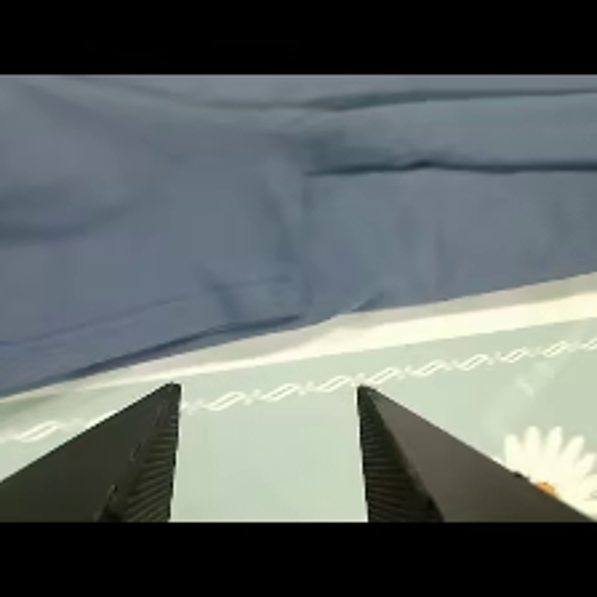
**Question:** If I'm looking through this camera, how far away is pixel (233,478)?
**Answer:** That's 384 mm.

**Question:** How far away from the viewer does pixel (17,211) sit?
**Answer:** The camera is 334 mm from pixel (17,211).

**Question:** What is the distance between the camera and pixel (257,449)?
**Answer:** It's roughly 388 mm from the lens.

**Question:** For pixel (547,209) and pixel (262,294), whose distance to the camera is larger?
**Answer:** That would be pixel (547,209).

